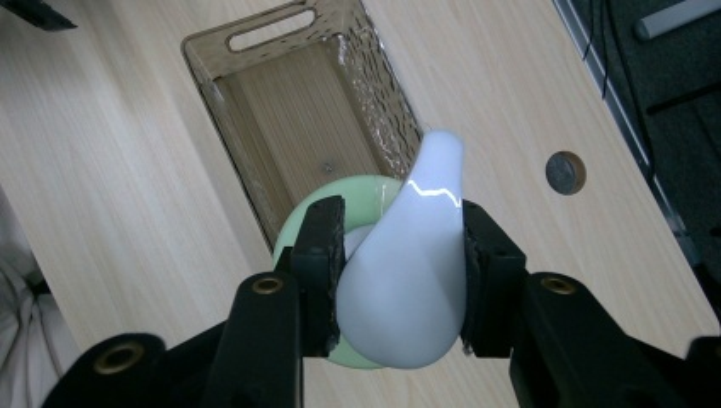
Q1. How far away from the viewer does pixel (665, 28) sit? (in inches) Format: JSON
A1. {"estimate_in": 44.0}

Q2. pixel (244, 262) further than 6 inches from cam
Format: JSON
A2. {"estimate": true}

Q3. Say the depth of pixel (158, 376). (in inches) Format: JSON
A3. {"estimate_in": 2.2}

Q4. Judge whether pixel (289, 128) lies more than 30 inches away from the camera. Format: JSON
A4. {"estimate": false}

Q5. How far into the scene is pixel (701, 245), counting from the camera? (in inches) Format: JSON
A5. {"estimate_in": 44.5}

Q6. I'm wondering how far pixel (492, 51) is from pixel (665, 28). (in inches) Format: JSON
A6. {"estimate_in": 43.9}

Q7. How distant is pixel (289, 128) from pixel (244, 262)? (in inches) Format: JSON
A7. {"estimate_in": 5.5}

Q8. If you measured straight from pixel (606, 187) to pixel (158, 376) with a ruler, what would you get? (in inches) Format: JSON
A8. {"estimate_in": 18.6}

